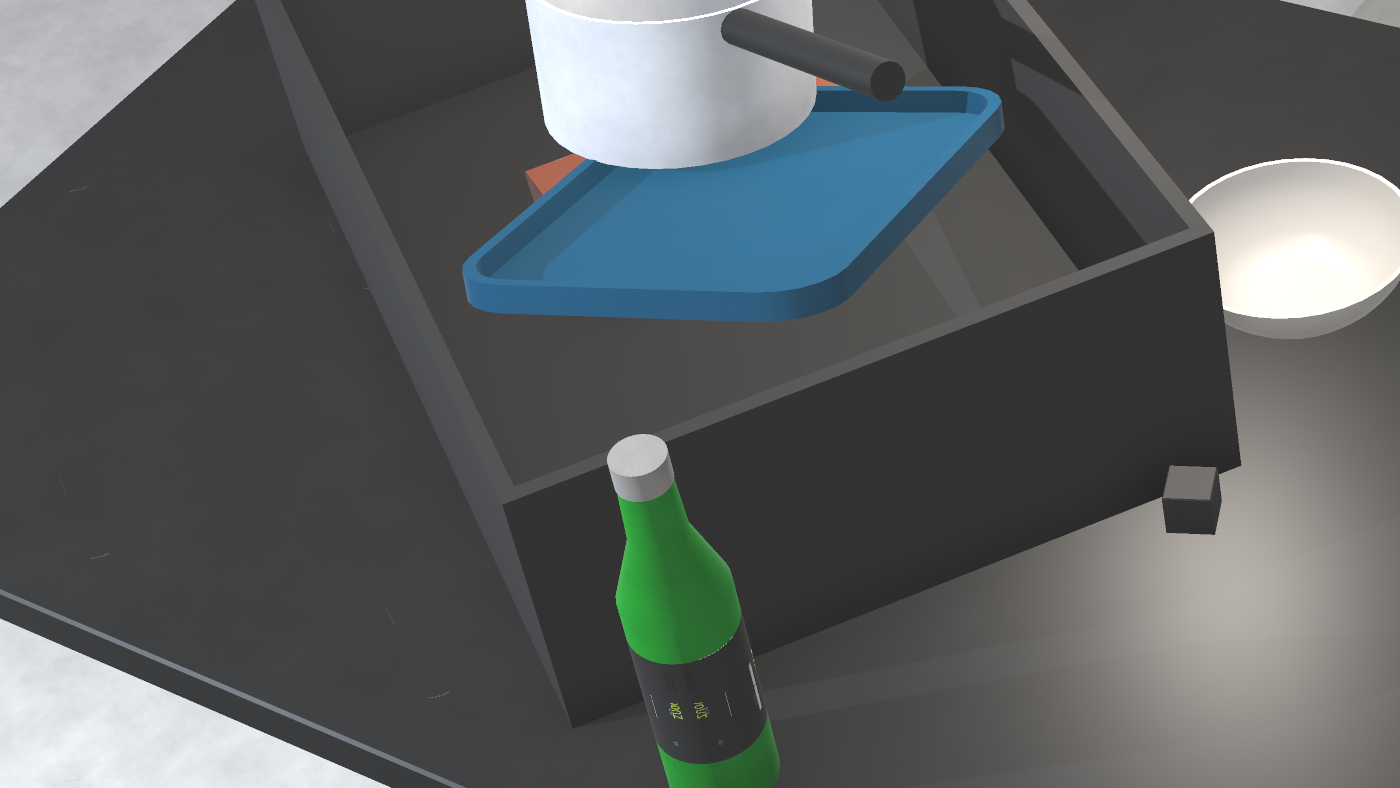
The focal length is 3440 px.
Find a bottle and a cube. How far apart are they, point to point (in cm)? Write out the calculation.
Bottle: pixel (687, 633), depth ≈ 170.5 cm
Cube: pixel (1192, 500), depth ≈ 186.2 cm
Gap across the image ≈ 28.0 cm
Depth gap = 186.2 − 170.5 = 15.7 cm
Straight-line distance = √(gap across the image² + depth gap²) = √(28.0² + 15.7²) = 32.1 cm
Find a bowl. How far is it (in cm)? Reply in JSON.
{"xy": [1302, 245], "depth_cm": 203.2}
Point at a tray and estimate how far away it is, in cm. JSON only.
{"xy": [741, 217], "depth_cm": 193.3}
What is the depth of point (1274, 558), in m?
1.855
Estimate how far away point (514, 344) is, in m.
2.106
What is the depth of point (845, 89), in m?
2.068
